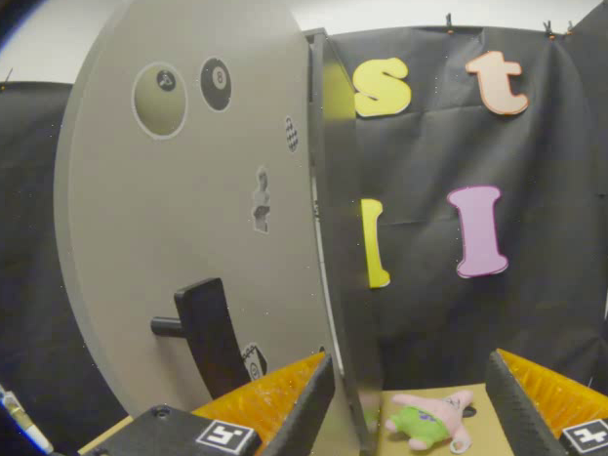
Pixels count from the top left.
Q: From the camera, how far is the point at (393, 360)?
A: 986mm
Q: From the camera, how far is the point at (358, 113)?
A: 991mm
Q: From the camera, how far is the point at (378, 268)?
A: 995mm
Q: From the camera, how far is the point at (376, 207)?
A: 999mm
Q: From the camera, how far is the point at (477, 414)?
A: 567mm
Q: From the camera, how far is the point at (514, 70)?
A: 748mm
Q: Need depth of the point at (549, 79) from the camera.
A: 687mm
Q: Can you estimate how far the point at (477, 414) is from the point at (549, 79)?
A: 1210mm
